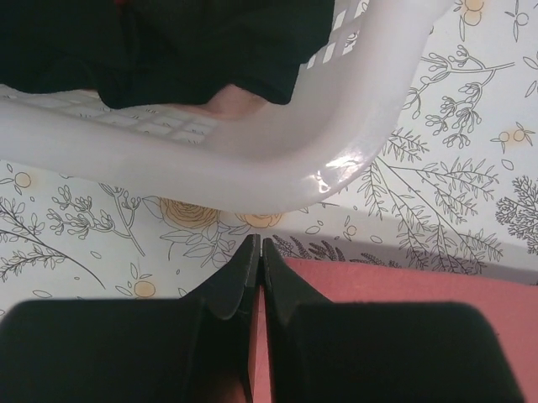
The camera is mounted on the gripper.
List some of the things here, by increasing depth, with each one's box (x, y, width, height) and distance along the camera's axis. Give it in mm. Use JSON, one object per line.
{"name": "white plastic laundry basket", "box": [0, 0, 453, 213], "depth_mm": 84}
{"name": "dark green cloth", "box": [0, 0, 334, 108], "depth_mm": 101}

